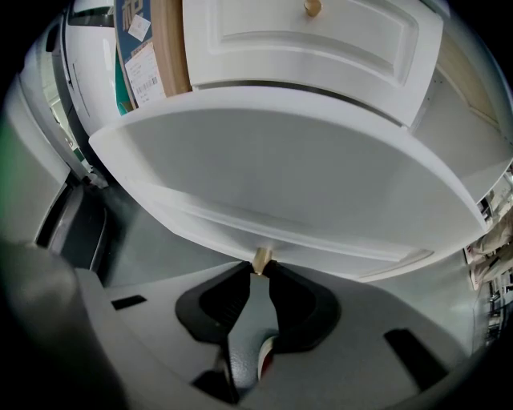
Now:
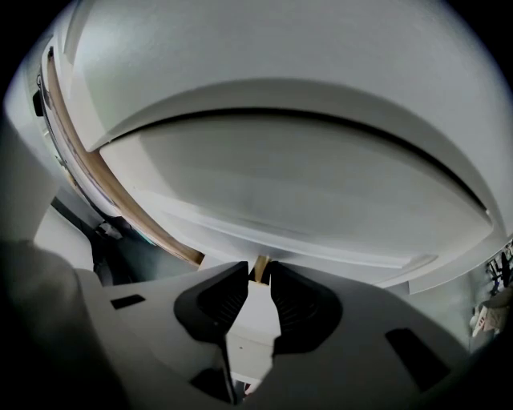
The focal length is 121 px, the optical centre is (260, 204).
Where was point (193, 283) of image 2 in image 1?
on the gripper
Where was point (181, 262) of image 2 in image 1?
hidden
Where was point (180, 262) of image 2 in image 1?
hidden
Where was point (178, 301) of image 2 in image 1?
on the gripper
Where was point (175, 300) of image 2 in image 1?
on the gripper
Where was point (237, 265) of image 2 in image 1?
on the gripper
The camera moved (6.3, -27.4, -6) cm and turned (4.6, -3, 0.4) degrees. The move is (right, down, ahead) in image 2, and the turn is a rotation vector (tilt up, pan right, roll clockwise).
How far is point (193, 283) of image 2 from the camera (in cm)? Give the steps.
Match in image 1: it moves with the camera, so can't triangulate
Estimated depth ~ 6.1 cm
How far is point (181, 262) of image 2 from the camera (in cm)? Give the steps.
Match in image 1: hidden, so can't triangulate
Estimated depth ~ 46.5 cm
